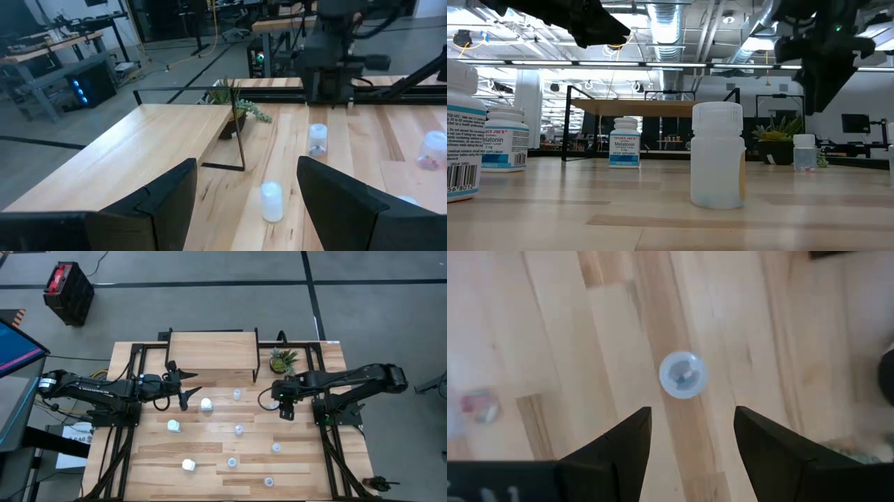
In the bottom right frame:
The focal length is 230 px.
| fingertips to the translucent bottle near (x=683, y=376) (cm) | 10.3 |
